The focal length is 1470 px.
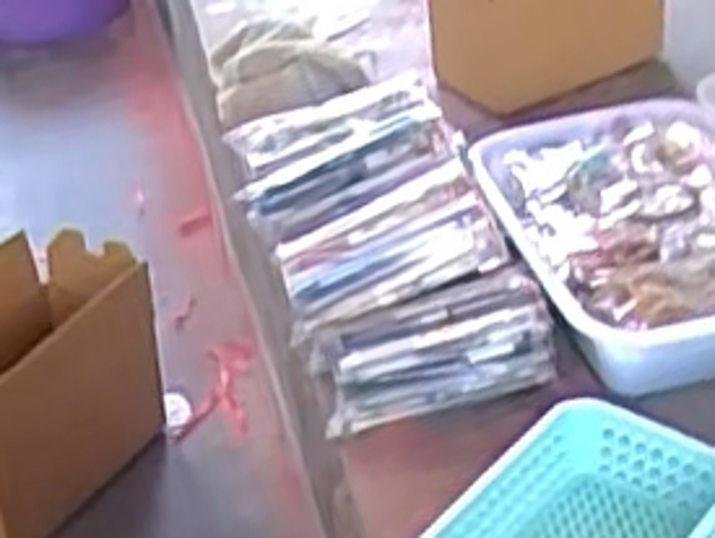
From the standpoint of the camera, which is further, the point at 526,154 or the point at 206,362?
the point at 206,362

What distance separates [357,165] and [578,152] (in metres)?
0.173

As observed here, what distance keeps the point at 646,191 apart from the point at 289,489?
38.4cm

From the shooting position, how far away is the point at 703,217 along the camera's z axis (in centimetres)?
103.5

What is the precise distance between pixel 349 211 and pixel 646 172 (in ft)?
0.729

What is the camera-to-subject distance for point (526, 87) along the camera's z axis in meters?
1.378

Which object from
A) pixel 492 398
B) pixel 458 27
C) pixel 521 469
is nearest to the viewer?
pixel 521 469

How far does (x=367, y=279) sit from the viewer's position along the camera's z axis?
1.024 meters

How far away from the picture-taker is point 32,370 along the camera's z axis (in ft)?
3.556

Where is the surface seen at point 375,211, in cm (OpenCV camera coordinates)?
(1.3, -4.1, 105.1)

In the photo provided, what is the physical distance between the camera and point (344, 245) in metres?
1.029

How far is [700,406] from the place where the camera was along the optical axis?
102.0 cm

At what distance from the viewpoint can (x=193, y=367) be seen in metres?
1.386

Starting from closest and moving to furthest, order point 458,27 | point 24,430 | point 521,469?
point 521,469
point 24,430
point 458,27

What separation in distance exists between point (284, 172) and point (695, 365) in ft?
1.213

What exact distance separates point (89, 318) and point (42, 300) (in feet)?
0.292

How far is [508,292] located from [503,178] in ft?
0.489

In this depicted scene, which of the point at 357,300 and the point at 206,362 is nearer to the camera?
the point at 357,300

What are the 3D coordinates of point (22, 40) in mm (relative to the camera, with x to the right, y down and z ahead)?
(-455, -310, 1984)

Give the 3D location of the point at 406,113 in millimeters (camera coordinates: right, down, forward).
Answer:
(38, -119, 1118)

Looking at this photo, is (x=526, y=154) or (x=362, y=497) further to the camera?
(x=526, y=154)

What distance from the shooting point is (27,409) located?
1094mm

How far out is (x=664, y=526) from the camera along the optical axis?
35.74 inches
